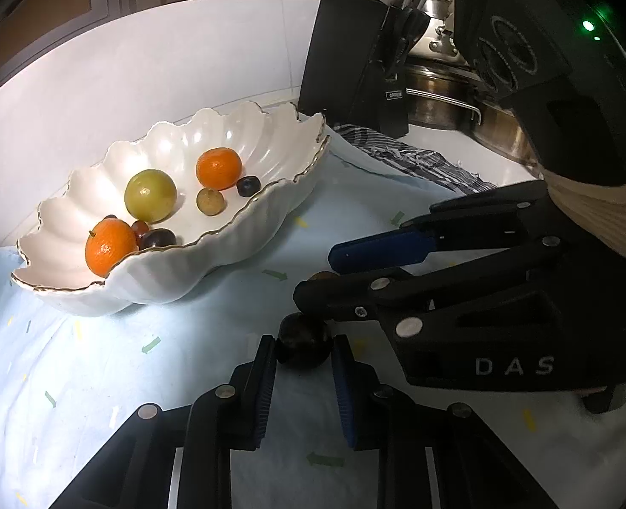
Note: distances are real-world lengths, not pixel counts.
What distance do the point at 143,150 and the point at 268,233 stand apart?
0.791 feet

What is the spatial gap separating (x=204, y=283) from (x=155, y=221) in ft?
0.30

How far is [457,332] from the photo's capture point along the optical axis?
0.05 metres

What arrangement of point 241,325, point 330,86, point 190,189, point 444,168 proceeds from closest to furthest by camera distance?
point 241,325 → point 190,189 → point 444,168 → point 330,86

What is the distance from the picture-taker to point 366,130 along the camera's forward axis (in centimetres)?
31.1

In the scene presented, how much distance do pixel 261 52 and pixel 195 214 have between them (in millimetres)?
301

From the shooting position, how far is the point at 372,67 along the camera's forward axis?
254 millimetres

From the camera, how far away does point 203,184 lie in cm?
22.0

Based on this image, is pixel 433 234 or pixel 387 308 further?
pixel 433 234

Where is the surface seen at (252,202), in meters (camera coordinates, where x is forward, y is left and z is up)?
(0.102, 0.024, 0.021)

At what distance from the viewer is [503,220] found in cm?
9.6

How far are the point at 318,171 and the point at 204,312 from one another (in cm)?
10.8

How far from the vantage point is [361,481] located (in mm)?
76

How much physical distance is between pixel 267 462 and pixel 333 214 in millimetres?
168

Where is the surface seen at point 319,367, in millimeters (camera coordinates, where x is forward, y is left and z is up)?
(117, -4, -54)

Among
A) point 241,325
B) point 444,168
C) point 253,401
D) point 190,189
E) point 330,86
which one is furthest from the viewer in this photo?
point 330,86

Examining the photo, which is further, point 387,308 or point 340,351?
point 340,351

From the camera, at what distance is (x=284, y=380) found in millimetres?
113

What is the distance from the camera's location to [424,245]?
11.8cm

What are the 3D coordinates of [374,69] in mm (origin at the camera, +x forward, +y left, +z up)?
(256, -76, 229)

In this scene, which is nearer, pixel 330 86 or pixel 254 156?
pixel 254 156

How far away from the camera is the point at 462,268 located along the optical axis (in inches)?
2.71

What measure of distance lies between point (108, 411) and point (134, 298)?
0.239ft
